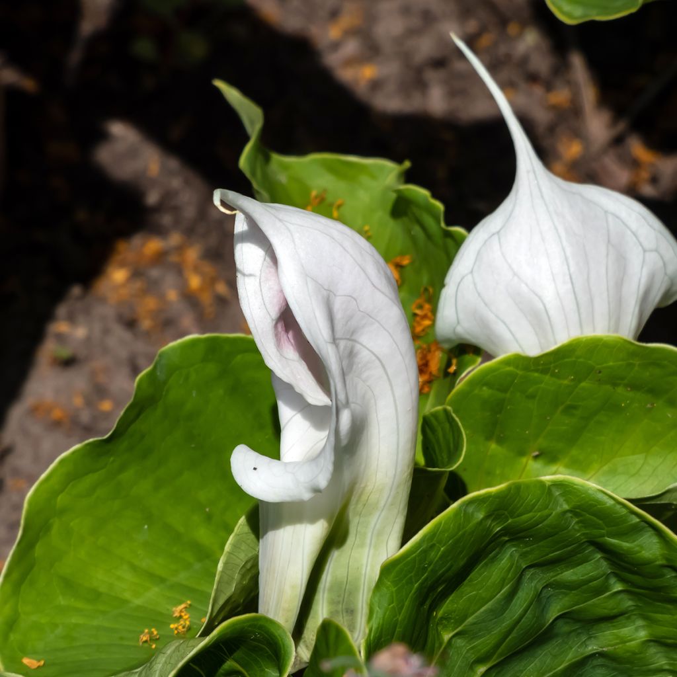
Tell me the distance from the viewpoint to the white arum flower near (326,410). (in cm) 33.1 cm.
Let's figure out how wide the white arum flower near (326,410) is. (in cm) 4.4 cm.
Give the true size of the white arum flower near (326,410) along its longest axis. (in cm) 10.0 cm.
